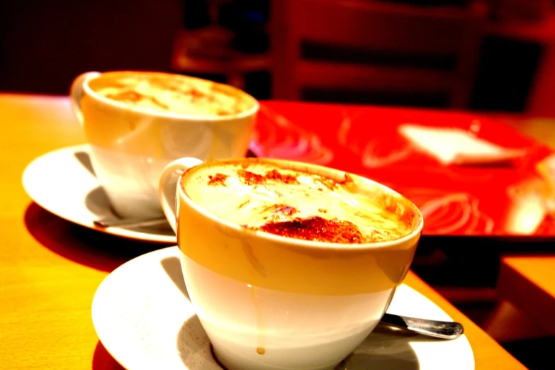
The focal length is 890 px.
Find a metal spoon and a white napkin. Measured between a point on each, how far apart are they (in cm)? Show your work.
Metal spoon: pixel (424, 326), depth: about 41.3 cm
White napkin: pixel (458, 145), depth: about 73.8 cm
Difference in the image plane: about 12.7 cm
Depth difference = 73.8 - 41.3 = 32.5 cm
Distance = sqrt(difference in the image plane^2 + depth difference^2) = sqrt(12.7^2 + 32.5^2) = 34.9 cm
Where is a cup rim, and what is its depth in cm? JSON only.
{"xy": [300, 241], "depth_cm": 34.9}
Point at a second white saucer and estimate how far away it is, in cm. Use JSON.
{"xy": [81, 193], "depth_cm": 51.3}
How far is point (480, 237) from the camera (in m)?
0.53
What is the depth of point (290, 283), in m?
0.35
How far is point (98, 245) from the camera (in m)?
0.47
